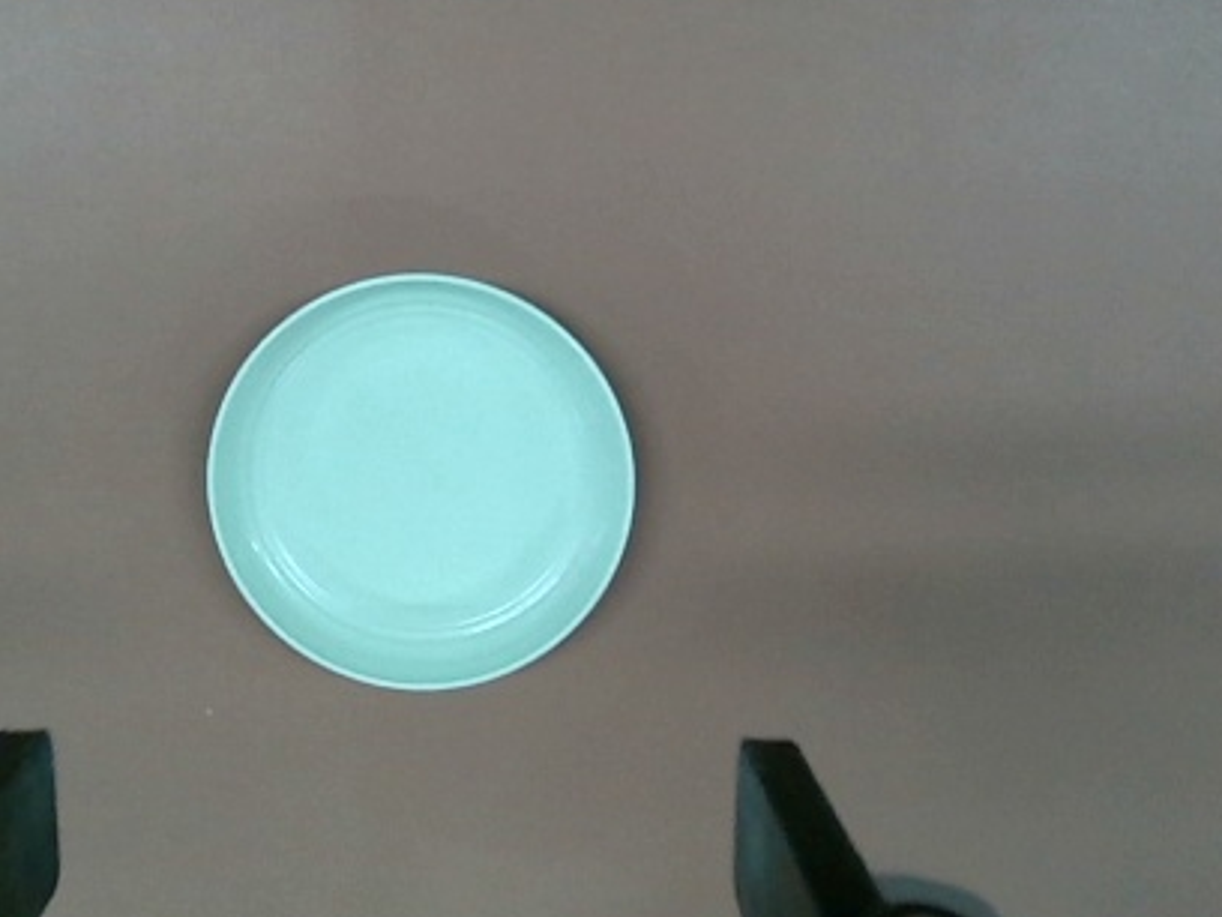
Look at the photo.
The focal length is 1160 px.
Width of the green plate please. Report lengths in cm. Number only.

19.9

